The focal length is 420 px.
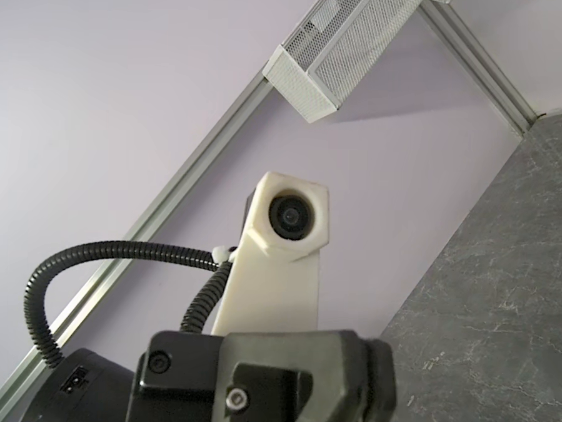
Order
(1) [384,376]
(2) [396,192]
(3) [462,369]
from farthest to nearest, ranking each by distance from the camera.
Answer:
(2) [396,192] → (3) [462,369] → (1) [384,376]

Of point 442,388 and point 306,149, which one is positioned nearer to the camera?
point 442,388

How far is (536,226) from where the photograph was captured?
508 mm

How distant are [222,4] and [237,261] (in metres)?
0.588

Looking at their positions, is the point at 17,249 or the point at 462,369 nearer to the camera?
the point at 462,369

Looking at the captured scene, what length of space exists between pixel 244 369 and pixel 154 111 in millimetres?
587

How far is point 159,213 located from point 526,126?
64.1 cm

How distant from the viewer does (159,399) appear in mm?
148

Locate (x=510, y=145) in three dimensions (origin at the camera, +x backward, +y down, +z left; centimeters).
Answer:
(-74.4, -11.3, -42.8)

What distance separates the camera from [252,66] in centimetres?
68.8

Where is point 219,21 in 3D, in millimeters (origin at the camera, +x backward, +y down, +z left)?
(-683, -265, 86)

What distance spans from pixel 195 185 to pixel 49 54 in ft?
0.829

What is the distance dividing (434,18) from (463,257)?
385 millimetres

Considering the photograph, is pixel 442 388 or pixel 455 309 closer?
pixel 442 388

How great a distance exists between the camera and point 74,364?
223mm

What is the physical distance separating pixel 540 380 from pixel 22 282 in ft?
2.225

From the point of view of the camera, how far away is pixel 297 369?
107 mm

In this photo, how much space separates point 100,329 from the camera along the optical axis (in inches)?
25.88

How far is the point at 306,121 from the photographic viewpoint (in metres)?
0.701

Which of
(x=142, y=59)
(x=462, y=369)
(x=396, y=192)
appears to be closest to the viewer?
(x=462, y=369)

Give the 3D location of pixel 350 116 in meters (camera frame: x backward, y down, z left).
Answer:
(-0.711, -0.146, -0.122)

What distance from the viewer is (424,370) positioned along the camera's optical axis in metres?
0.510

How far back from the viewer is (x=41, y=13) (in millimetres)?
655
